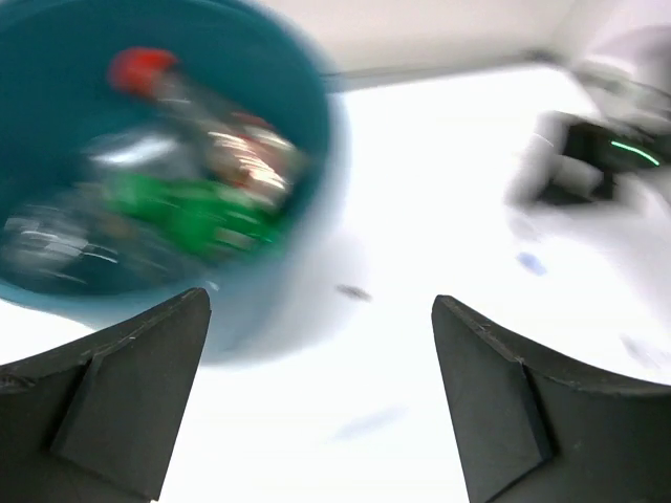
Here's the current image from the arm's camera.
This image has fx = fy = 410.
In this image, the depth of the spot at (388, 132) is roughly 639 mm.
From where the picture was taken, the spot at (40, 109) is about 316 mm away.
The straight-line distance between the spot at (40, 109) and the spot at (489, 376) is 372 mm.
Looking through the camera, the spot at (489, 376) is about 98 mm away.
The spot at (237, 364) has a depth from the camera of 448 mm.
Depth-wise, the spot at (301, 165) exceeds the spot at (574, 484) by 204 mm.
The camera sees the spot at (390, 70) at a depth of 711 mm.
